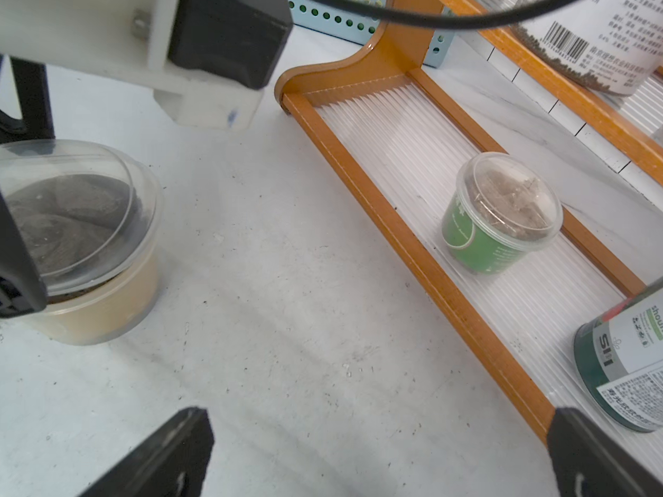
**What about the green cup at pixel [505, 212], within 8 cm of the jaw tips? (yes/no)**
No.

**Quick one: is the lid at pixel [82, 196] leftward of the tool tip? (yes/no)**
Yes.

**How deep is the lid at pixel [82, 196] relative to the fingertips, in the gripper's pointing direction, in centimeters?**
Around 9.6 cm forward.

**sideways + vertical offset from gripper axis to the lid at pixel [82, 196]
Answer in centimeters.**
It's 14.7 cm left and 2.2 cm up.

